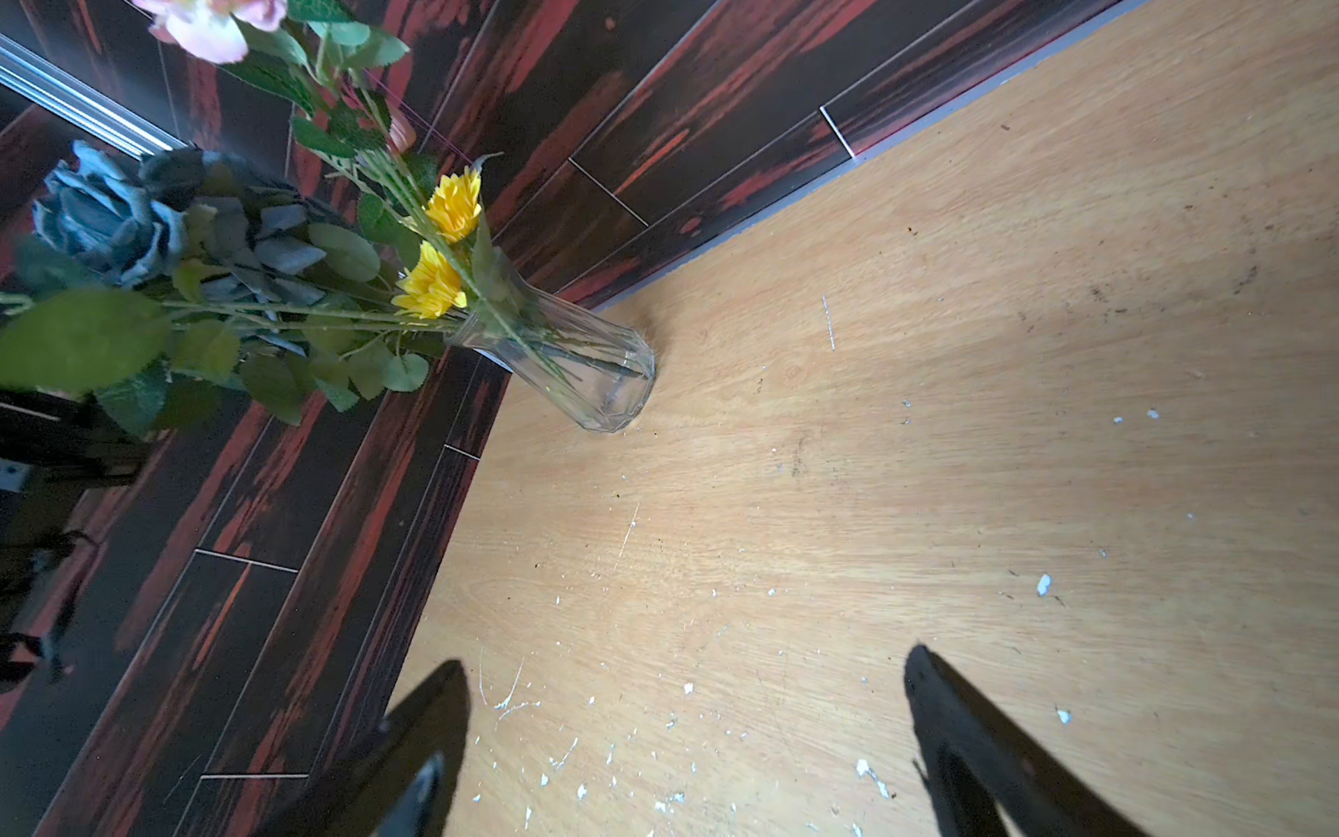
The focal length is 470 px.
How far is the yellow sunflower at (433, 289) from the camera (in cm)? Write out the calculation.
Actual size ~ 4.8 cm
Endpoints: (418, 316), (449, 264)
Size in pixels = sqrt((449 - 418)**2 + (316 - 264)**2) = 61 px
Distance = focal length * actual size / size in pixels = 470 * 4.8 / 61 = 37.0 cm
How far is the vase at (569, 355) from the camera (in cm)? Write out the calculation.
Actual size ~ 17.1 cm
Endpoints: (482, 304), (645, 400)
Size in pixels = sqrt((645 - 482)**2 + (400 - 304)**2) = 189 px
Distance = focal length * actual size / size in pixels = 470 * 17.1 / 189 = 42.5 cm
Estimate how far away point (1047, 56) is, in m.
0.311
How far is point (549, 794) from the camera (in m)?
0.351
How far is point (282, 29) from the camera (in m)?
0.227
